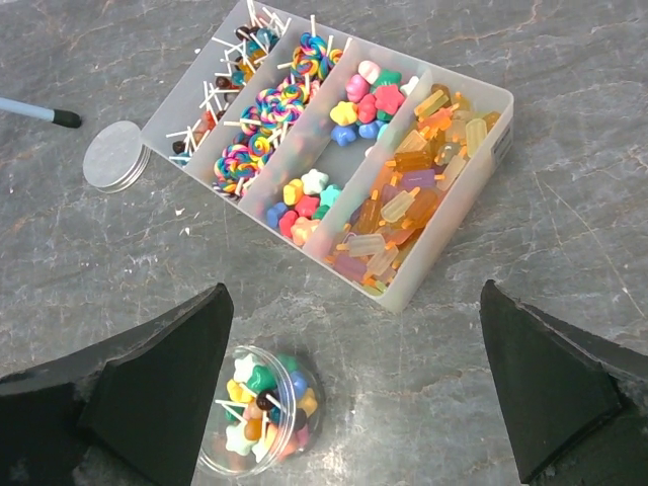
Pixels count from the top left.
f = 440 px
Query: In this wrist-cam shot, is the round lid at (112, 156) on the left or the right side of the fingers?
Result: Should be left.
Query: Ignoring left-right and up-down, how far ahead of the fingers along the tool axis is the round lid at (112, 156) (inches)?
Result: Close to 11.5 inches.
